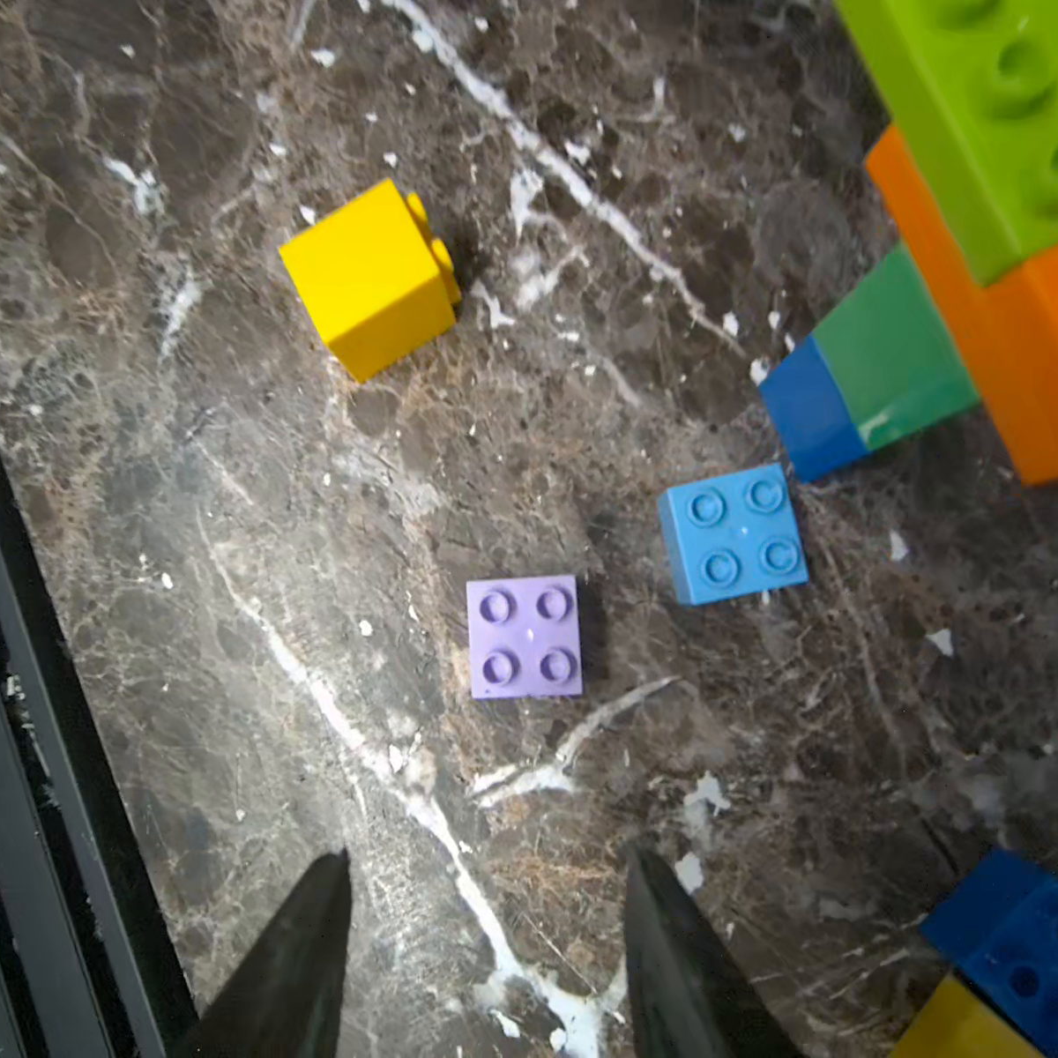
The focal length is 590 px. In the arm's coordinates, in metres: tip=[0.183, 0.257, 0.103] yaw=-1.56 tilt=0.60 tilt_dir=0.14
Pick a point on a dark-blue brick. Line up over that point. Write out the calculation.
Dark-blue brick: at (1049, 963)
Where the gripper would land: (507, 758)
Gap right in the picture: about 0.137 m
Gap up in the picture: about -0.038 m
Picture right, in the arm's axes = (cos(yaw), sin(yaw)) = (cos(-1.56), sin(-1.56)) = (0.011, -1.000)
Picture up, in the arm's axes = (-sin(yaw), cos(yaw)) = (1.000, 0.011)
Move = gap right * picture right + gap up * picture up = 0.137 * (0.011, -1.000) + (-0.038) * (1.000, 0.011) = (-0.036, -0.137) m
New position = tip + move = (0.183, 0.257) + (-0.036, -0.137) = (0.147, 0.120) m
Length of the move = sqrt((-0.036)^2 + (-0.137)^2) = 0.142 m
Lined up before the move (within 0.02 m)? 0.142 >= 0.02, so no
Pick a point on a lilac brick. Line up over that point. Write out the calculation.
Lilac brick: at (525, 637)
Where the gripper would land: (507, 758)
Gap right in the picture: about 0.006 m
Gap up in the picture: about 0.036 m
Picture right, in the arm's axes = (cos(yaw), sin(yaw)) = (cos(-1.56), sin(-1.56)) = (0.011, -1.000)
Picture up, in the arm's axes = (-sin(yaw), cos(yaw)) = (1.000, 0.011)
Move = gap right * picture right + gap up * picture up = 0.006 * (0.011, -1.000) + 0.036 * (1.000, 0.011) = (0.036, -0.006) m
New position = tip + move = (0.183, 0.257) + (0.036, -0.006) = (0.219, 0.251) m
Length of the move = sqrt(0.036^2 + (-0.006)^2) = 0.036 m
Lined up before the move (within 0.02 m)? 0.036 >= 0.02, so no
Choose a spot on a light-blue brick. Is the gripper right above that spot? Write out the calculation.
Light-blue brick: at (733, 534)
Where the gripper would land: (507, 758)
Gap right in the picture: about 0.065 m
Gap up in the picture: about 0.062 m
Picture right, in the arm's axes = (cos(yaw), sin(yaw)) = (cos(-1.56), sin(-1.56)) = (0.011, -1.000)
Picture up, in the arm's axes = (-sin(yaw), cos(yaw)) = (1.000, 0.011)
Move = gap right * picture right + gap up * picture up = 0.065 * (0.011, -1.000) + 0.062 * (1.000, 0.011) = (0.063, -0.064) m
New position = tip + move = (0.183, 0.257) + (0.063, -0.064) = (0.246, 0.193) m
Length of the move = sqrt(0.063^2 + (-0.064)^2) = 0.090 m
Lined up (within 0.02 m)? 0.090 >= 0.02, so no
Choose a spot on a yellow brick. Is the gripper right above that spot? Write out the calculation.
Yellow brick: at (371, 279)
Where the gripper would land: (507, 758)
Gap right in the picture: about -0.037 m
Gap up in the picture: about 0.131 m
Picture right, in the arm's axes = (cos(yaw), sin(yaw)) = (cos(-1.56), sin(-1.56)) = (0.011, -1.000)
Picture up, in the arm's axes = (-sin(yaw), cos(yaw)) = (1.000, 0.011)
Move = gap right * picture right + gap up * picture up = -0.037 * (0.011, -1.000) + 0.131 * (1.000, 0.011) = (0.131, 0.038) m
New position = tip + move = (0.183, 0.257) + (0.131, 0.038) = (0.314, 0.295) m
Length of the move = sqrt(0.131^2 + 0.038^2) = 0.136 m
Lined up (within 0.02 m)? 0.136 >= 0.02, so no
